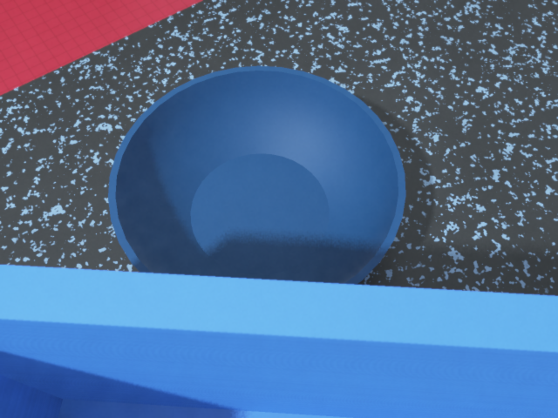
d(the spot at (497,117), the bowl near (258,180)): 14 cm.
estimated 3D distance, the spot at (362,228) to the spot at (160,234): 9 cm.
farther target (the spot at (51,301), the bowl near (258,180)): The bowl near (258,180).
point-to-point distance the spot at (105,57)–the spot at (51,301): 23 cm.
closer: the spot at (160,234) or the spot at (497,117): The spot at (160,234).
the spot at (362,228) camera distance: 22 cm.
depth separation the spot at (477,293) to the spot at (301,213): 14 cm.
